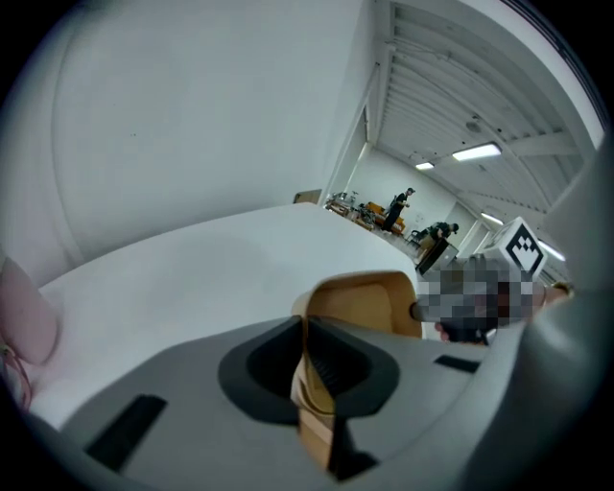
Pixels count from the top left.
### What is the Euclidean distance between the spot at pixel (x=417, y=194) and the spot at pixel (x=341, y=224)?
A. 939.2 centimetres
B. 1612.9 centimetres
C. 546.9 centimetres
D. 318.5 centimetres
C

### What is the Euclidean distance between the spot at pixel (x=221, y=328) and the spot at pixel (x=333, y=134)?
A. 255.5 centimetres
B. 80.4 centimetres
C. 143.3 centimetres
C

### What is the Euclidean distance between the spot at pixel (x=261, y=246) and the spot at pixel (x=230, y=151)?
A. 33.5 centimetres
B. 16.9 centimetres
A

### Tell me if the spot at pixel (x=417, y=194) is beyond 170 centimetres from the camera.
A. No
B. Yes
B

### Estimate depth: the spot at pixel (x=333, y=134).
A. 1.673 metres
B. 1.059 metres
B

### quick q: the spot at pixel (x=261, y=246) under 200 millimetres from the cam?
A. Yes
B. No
B

